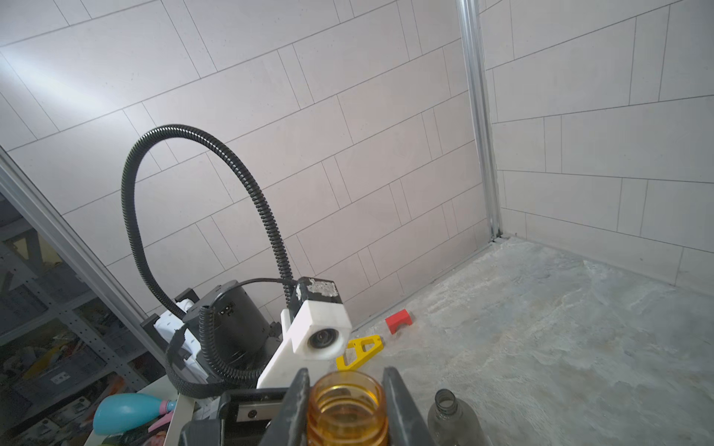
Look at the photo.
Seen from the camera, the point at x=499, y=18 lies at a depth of 56.1 centimetres.
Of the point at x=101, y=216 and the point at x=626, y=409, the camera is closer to the point at x=626, y=409.
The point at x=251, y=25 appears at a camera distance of 51.5 centimetres.
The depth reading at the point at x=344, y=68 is 58.8 centimetres.
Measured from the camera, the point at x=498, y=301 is 61.0 centimetres away.
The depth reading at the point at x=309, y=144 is 61.2 centimetres.
